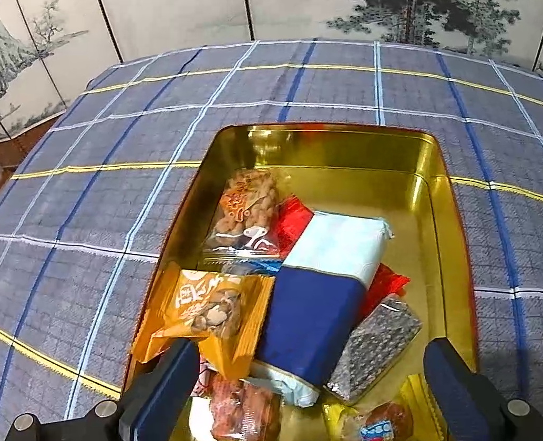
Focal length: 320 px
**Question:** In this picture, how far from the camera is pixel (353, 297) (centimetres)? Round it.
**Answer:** approximately 16 centimetres

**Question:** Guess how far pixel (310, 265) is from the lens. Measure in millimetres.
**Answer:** approximately 181 millimetres

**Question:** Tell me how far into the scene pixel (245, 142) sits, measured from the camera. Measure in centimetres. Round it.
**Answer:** approximately 27 centimetres

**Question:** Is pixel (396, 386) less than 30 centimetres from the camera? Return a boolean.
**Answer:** true

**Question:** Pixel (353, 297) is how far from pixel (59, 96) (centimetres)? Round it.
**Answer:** approximately 166 centimetres

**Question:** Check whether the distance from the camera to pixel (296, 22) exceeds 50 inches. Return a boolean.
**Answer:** false

